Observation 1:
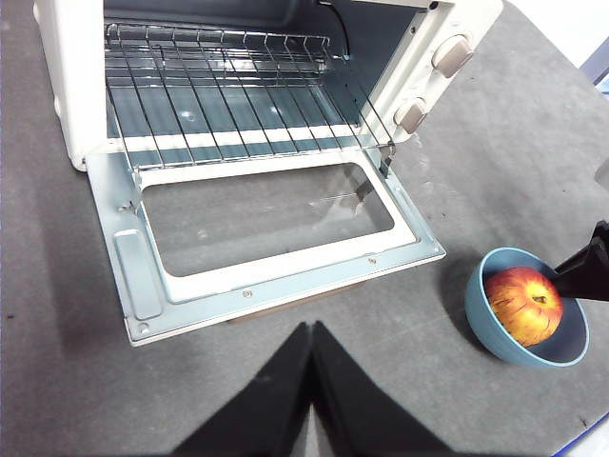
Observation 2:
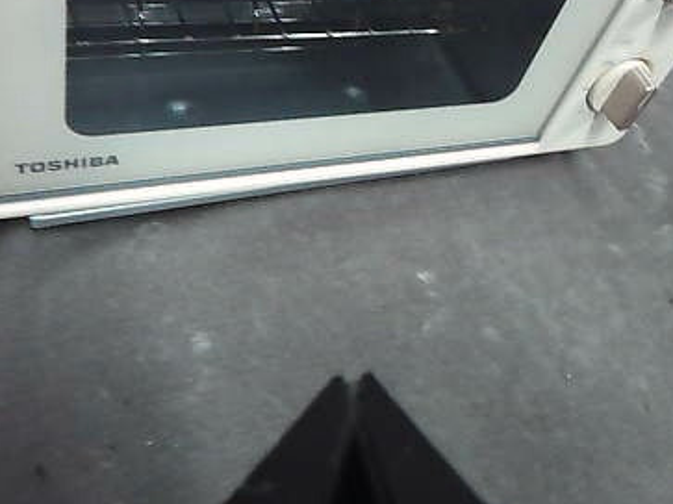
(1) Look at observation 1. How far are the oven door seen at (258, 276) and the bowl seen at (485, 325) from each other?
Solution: 0.219 metres or so.
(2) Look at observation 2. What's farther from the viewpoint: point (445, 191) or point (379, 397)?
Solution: The farther one is point (445, 191).
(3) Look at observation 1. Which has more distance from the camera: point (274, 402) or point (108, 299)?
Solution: The more distant is point (108, 299).
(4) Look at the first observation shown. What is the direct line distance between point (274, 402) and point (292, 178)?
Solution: approx 0.399 metres
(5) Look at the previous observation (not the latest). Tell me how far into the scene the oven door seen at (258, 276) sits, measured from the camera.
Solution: 0.338 metres, roughly.
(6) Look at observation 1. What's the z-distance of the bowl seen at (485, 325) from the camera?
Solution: About 0.402 metres.
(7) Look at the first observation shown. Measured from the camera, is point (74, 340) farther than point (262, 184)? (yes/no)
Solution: No
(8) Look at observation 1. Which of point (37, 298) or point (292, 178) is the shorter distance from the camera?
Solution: Looks like point (37, 298).
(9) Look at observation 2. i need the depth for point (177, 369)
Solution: Around 0.375 metres.
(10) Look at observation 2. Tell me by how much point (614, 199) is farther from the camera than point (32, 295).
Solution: Looks like 0.139 metres.
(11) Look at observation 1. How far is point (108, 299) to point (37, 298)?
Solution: It's about 0.047 metres.
